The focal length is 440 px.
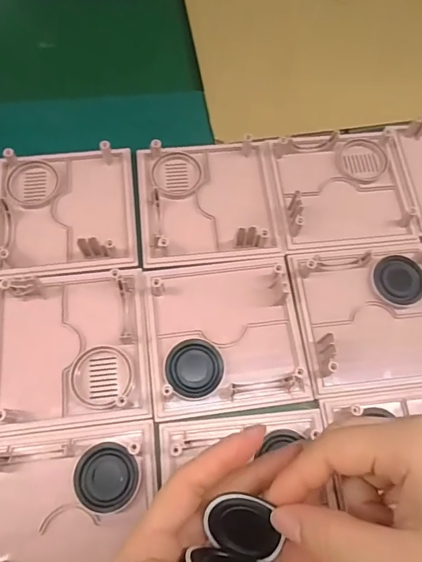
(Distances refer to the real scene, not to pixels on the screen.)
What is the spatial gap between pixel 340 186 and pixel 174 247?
147 mm

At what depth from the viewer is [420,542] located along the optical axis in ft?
0.521

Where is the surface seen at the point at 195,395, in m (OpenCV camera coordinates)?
(-0.010, 0.077, 0.293)

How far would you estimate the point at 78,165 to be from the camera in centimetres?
36.0

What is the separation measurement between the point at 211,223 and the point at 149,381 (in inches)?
5.07

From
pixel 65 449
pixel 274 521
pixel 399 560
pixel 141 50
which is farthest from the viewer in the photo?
pixel 141 50

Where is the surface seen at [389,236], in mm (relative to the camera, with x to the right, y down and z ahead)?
(139, -34, 341)

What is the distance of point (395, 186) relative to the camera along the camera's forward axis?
361mm

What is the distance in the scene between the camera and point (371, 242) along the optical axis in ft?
1.108

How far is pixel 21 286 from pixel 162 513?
0.182 m

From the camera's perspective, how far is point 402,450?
0.168m

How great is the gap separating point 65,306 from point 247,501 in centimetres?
18.8

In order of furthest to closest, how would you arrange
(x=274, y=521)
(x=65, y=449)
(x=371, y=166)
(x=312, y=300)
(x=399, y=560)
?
(x=371, y=166), (x=312, y=300), (x=65, y=449), (x=274, y=521), (x=399, y=560)

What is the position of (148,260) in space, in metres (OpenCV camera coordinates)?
(-0.047, -0.016, 0.331)

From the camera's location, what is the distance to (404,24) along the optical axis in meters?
0.451

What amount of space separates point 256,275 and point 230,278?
0.065 ft

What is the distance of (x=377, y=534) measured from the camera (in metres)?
0.166

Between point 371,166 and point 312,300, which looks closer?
point 312,300

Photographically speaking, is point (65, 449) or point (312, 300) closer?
point (65, 449)

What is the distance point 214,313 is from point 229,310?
0.036ft

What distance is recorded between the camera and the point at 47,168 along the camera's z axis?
35.7 cm

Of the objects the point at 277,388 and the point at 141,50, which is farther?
the point at 141,50

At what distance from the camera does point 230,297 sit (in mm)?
325
